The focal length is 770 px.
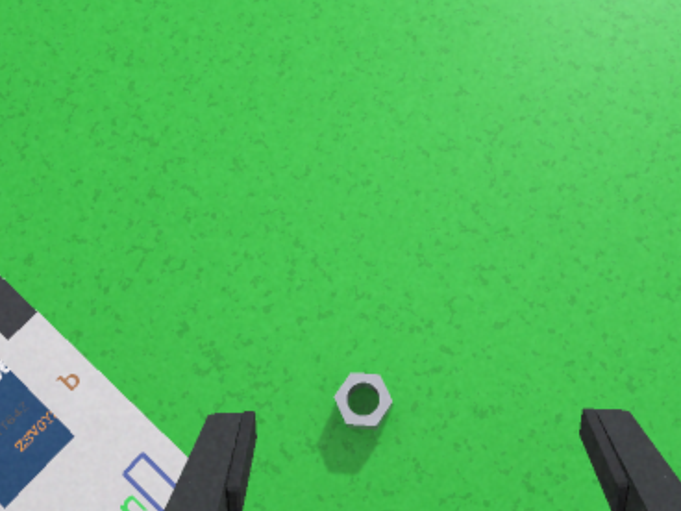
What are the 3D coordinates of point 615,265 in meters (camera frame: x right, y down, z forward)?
(0.095, 0.003, 0.261)

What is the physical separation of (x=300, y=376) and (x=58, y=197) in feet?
0.374

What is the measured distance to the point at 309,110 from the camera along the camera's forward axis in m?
0.292

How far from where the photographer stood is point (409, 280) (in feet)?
0.867

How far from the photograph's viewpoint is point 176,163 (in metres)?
0.288

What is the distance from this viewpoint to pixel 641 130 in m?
0.279

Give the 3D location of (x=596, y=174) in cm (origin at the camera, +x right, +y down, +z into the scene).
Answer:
(9.3, -2.9, 27.4)

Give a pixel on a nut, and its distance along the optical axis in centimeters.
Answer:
[363,384], 24.7 centimeters

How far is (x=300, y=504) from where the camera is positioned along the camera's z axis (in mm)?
241

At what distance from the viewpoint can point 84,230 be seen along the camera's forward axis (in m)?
0.280

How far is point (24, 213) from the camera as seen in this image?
0.933ft

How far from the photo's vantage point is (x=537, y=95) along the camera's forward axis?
28.7 cm
